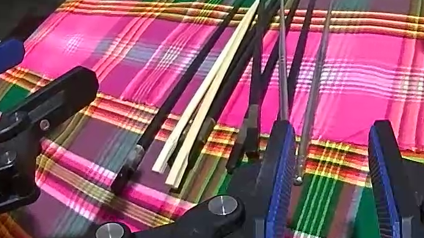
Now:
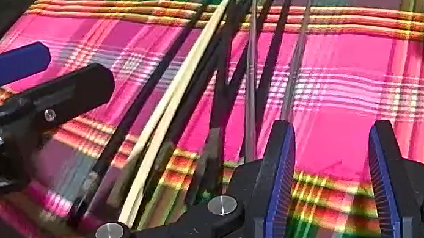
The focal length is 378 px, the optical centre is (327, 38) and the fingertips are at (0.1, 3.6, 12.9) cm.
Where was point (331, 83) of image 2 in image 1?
[351, 72]
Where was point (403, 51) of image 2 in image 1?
[411, 47]
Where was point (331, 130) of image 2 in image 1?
[352, 108]
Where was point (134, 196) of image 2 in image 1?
[180, 163]
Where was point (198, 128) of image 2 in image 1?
[237, 106]
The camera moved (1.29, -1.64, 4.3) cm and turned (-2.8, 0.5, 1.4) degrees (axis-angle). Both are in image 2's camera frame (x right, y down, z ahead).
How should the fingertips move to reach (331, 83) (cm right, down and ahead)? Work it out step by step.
Same point in image 1: (351, 72)
Lens distortion: small
Without the rotation = (351, 72) rotated by (2.8, -0.5, -1.4) degrees = (348, 53)
Shift in y = 53 - 83 = -30 px
Pixels from centre = 53 - 38 = 15 px
Depth = (focal length * move down - pixels from centre * move ahead) / shift = (378 * (-1.64) - 15 * 4.3) / (-30) = (-619.92 - 64.5) / (-30) = -684.42 / (-30) = 22.8 cm
Right of the camera = (x - centre x) * depth / focal length = (331 - 327) * 22.8 / 378 = 0.2 cm
Down from the camera = (y - centre y) * depth / focal length = (83 - 38) * 22.8 / 378 = 2.7 cm
Offset = (right, down, depth) - fingertips = (0.2, 2.7, 22.8) - (0.1, 3.6, 12.9) = (0.1, -0.9, 9.9) cm
Between the fingers? no
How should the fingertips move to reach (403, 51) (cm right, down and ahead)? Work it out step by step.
Same point in image 1: (411, 47)
Lens distortion: small
Without the rotation = (411, 47) rotated by (2.8, -0.5, -1.4) degrees = (408, 27)
Shift in y = 27 - 51 = -24 px
Pixels from centre = 27 - 38 = -11 px
Depth = (focal length * move down - pixels from centre * move ahead) / shift = (378 * (-1.64) - (-11) * 4.3) / (-24) = (-619.92 - (-47.3)) / (-24) = -572.62 / (-24) = 23.9 cm
Right of the camera = (x - centre x) * depth / focal length = (403 - 327) * 23.9 / 378 = 4.8 cm
Down from the camera = (y - centre y) * depth / focal length = (51 - 38) * 23.9 / 378 = 0.8 cm
Offset = (right, down, depth) - fingertips = (4.8, 0.8, 23.9) - (0.1, 3.6, 12.9) = (4.7, -2.8, 11.0) cm
Between the fingers? no
